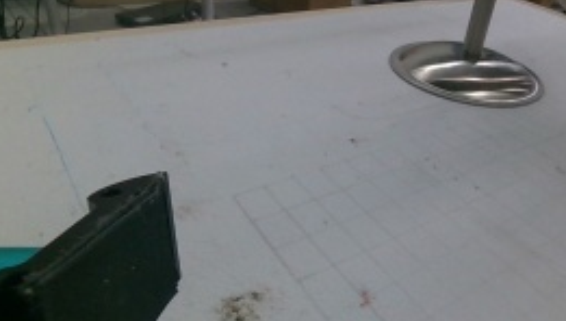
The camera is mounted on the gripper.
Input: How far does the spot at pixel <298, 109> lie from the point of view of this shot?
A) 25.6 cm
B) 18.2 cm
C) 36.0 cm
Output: C
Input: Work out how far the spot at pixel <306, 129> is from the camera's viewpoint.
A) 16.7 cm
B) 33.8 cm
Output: B
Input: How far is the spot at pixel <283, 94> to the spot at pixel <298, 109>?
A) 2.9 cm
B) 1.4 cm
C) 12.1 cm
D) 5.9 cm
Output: A
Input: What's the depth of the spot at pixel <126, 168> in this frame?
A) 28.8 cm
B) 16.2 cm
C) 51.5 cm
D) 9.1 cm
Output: A
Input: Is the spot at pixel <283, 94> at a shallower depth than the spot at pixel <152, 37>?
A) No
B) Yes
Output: B
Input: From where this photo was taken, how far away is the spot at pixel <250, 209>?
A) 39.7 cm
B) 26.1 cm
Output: B
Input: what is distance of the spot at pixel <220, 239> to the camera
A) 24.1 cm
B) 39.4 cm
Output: A
